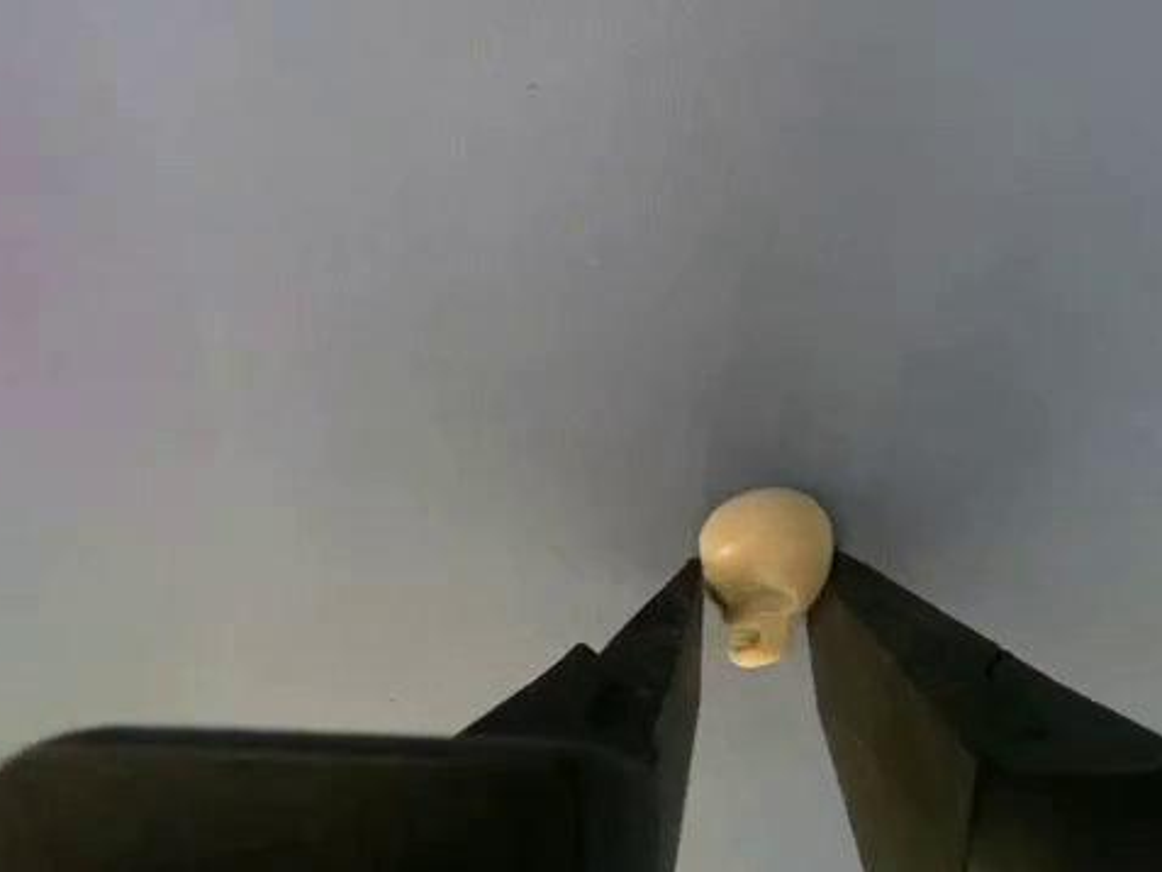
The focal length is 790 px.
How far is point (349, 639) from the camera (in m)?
0.119
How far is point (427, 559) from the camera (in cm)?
11.0
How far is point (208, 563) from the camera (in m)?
0.117
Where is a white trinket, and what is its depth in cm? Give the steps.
Position in the image: (763, 559)
Opposite edges: (705, 577), (829, 577)
Apparent span = 829 - 705 = 124 px
Actual span ≈ 1.5 cm
Distance from the camera = focal length * actual span / apparent span = 790 * 1.5 / 124 = 9.6 cm
